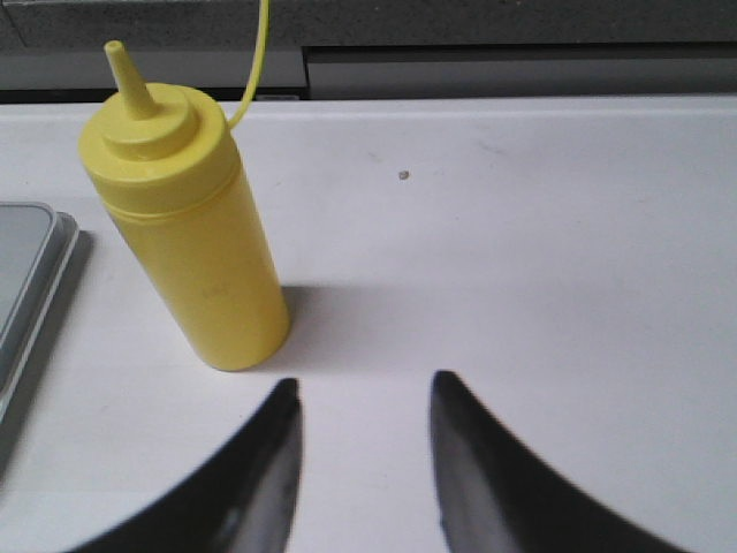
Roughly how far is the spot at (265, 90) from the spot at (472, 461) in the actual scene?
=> around 47.6 centimetres
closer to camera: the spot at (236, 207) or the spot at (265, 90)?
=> the spot at (236, 207)
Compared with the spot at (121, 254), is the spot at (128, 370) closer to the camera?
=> yes
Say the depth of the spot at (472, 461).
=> around 8.1 centimetres
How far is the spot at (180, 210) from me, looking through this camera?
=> around 23.0 centimetres
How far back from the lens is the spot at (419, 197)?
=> around 42.7 centimetres
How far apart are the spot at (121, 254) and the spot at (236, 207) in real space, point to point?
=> around 19.3 centimetres
